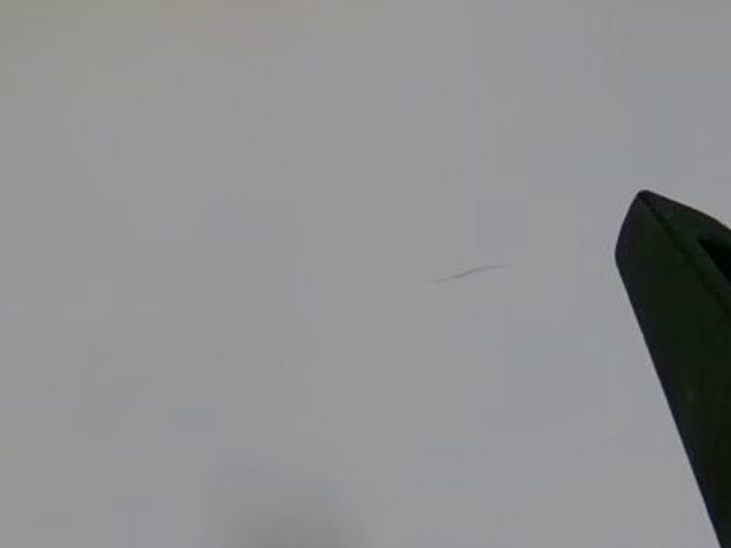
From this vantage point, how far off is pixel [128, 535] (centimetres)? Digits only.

20.3

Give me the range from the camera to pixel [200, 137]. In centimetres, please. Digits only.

30.5

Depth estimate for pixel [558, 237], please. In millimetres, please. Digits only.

304

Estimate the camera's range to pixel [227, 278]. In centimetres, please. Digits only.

26.4

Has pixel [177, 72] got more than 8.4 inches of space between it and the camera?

Yes.

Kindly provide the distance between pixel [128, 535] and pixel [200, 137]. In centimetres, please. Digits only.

13.8

